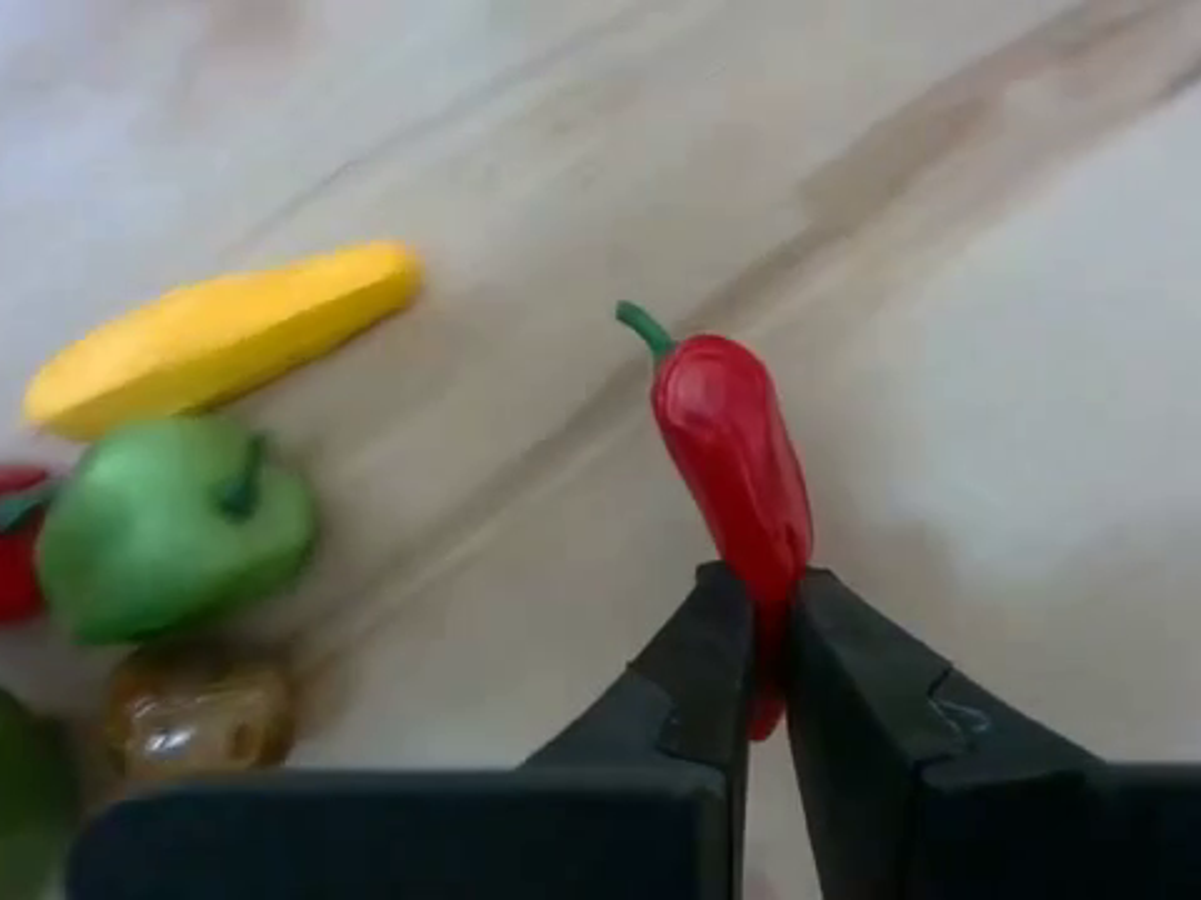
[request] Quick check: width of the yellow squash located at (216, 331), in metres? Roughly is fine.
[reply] roughly 0.02 m
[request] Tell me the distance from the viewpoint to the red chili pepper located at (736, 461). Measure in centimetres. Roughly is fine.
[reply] Around 10 cm.
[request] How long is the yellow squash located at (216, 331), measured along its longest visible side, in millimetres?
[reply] Estimated 63 mm.
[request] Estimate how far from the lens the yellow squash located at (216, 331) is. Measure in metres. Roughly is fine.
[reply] Around 0.12 m.
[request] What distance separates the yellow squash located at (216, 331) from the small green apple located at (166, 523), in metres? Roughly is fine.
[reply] They're about 0.03 m apart.
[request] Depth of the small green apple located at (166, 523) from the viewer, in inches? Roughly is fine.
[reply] Roughly 4 in from the viewpoint.
